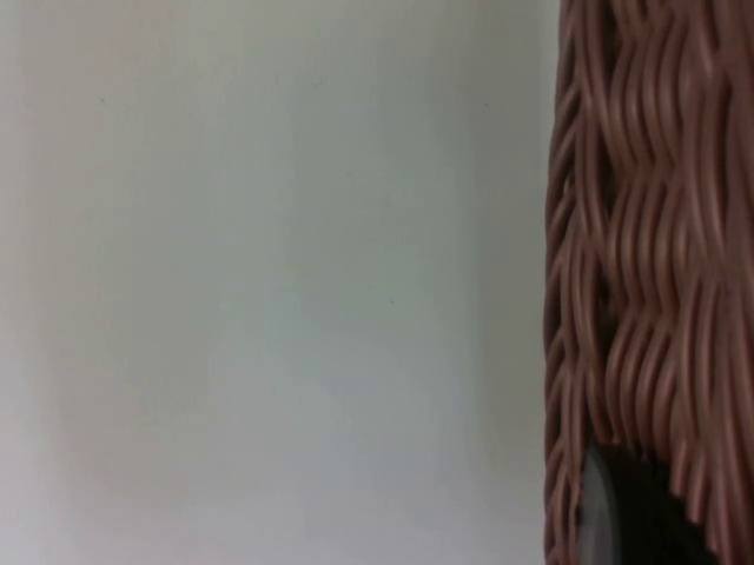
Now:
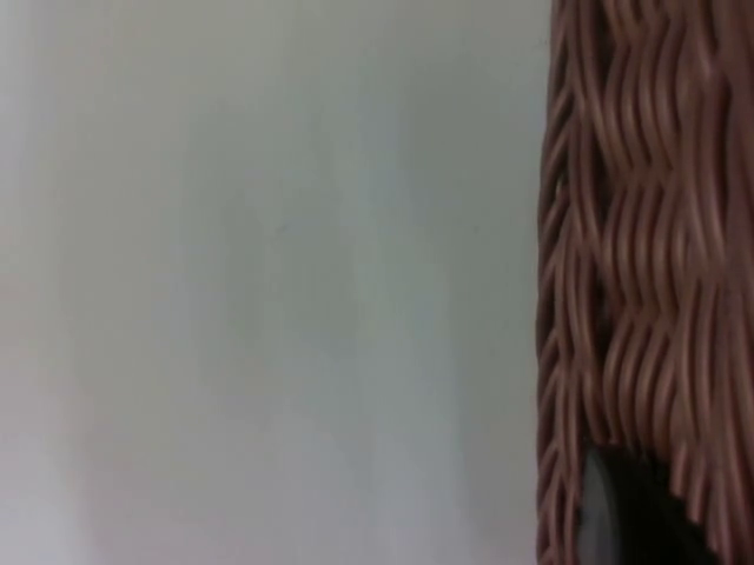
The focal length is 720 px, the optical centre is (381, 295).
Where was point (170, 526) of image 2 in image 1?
[211, 314]
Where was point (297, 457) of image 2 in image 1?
[313, 278]
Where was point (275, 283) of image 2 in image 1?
[301, 136]
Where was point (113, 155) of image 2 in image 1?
[179, 19]
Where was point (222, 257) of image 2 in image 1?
[259, 110]
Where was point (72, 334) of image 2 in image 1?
[142, 154]
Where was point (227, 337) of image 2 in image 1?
[261, 174]
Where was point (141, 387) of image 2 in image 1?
[193, 203]
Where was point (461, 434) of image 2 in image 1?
[450, 283]
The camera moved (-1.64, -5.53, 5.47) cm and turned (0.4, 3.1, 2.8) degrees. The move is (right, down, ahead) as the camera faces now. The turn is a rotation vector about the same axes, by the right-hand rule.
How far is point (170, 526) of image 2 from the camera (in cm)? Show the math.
Same point in image 1: (211, 314)
Lens distortion: small
With the camera's turn undone = (211, 314) rotated by (-0.4, -3.1, -2.8) degrees = (171, 329)
Disparity in y = 329 - 526 = -197 px
Pixels from centre = 329 - 295 = 34 px
Depth = (focal length * move down - pixels from centre * move ahead) / disparity = (720 * (-5.53) - 34 * 5.47) / (-197) = (-3981.6 - 185.98) / (-197) = -4167.58 / (-197) = 21.2 cm
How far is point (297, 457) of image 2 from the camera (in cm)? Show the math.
Same point in image 1: (313, 278)
Lens distortion: small
With the camera's turn undone = (313, 278) rotated by (-0.4, -3.1, -2.8) degrees = (273, 287)
Disparity in y = 287 - 457 = -170 px
Pixels from centre = 287 - 295 = -8 px
Depth = (focal length * move down - pixels from centre * move ahead) / disparity = (720 * (-5.53) - (-8) * 5.47) / (-170) = (-3981.6 - (-43.76)) / (-170) = -3937.84 / (-170) = 23.2 cm
